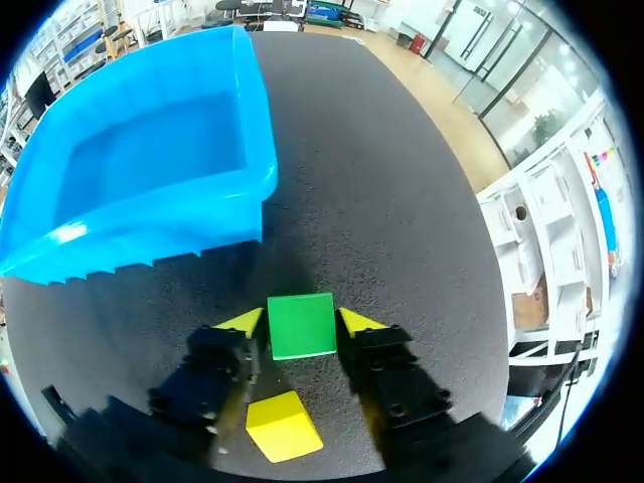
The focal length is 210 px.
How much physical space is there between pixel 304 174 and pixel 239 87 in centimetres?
7.8

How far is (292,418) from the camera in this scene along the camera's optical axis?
0.226 ft

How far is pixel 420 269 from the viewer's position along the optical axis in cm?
13.2

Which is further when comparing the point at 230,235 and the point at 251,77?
the point at 230,235

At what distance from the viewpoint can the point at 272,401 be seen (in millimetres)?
87

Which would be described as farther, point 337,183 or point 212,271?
point 337,183

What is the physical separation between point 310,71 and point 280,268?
22.0cm

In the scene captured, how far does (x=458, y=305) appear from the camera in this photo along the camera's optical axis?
128 millimetres

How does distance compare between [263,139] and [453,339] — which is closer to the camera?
[263,139]

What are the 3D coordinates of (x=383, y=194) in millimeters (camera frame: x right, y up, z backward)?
(54, 30, -147)

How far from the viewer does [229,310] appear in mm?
107

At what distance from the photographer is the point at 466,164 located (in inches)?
49.37

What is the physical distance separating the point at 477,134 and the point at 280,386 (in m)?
2.48

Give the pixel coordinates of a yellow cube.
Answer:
[284,426]

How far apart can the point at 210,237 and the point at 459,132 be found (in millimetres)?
2099

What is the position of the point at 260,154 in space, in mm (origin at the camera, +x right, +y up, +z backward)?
(-15, 25, -61)

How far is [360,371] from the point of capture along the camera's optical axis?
6.5cm

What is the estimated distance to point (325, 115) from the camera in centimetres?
16.6
